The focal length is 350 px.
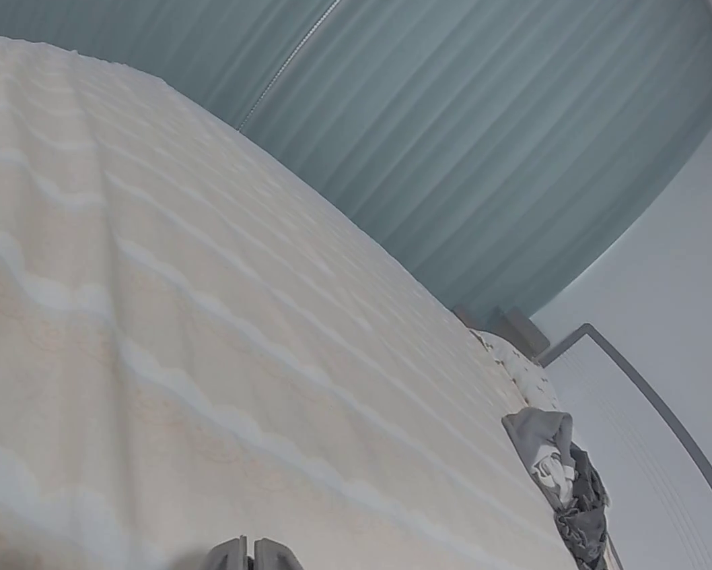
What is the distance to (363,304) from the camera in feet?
1.52

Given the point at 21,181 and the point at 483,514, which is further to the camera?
the point at 483,514

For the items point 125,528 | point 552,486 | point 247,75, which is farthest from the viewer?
point 247,75

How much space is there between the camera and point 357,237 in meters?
0.98

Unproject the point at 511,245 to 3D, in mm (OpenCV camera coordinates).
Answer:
(802, -219, 1845)

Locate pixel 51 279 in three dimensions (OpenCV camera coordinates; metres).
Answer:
(-0.126, -0.009, 0.113)

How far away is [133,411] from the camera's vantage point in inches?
3.99

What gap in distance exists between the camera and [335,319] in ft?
1.12

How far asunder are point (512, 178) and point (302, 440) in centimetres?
180.7

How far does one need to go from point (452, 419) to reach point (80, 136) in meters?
0.48

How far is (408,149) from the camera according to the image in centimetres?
155.9

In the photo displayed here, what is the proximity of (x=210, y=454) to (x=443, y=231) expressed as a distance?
172.4 centimetres

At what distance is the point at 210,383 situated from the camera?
0.15m

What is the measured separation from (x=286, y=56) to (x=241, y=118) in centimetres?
31.0

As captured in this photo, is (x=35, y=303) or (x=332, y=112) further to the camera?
(x=332, y=112)

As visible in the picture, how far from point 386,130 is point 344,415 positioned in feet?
4.89

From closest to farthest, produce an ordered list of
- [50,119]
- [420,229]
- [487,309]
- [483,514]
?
[50,119] < [483,514] < [420,229] < [487,309]

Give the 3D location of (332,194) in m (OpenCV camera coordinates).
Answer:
(-0.094, -0.398, 1.572)

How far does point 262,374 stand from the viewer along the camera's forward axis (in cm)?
18.4

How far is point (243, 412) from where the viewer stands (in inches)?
5.87

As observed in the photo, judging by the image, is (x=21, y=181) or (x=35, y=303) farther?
(x=21, y=181)

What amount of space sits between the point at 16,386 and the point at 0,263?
6.2 cm

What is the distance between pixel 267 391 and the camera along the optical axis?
0.576 feet
